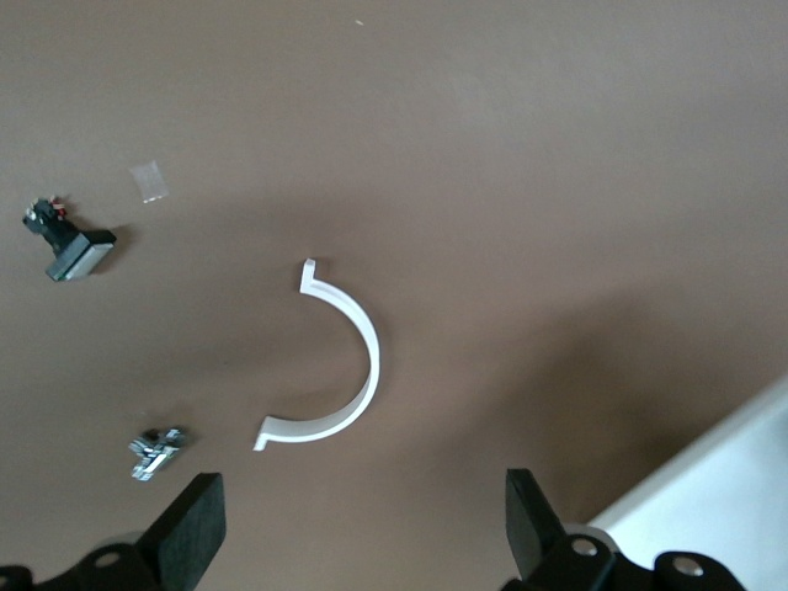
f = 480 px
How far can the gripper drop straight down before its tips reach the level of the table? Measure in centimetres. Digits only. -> 28.2
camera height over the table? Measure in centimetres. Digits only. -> 42.0
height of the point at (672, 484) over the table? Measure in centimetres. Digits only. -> 1.7
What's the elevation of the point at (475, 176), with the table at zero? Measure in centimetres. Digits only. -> 0.0
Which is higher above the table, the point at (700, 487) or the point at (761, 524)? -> point at (761, 524)
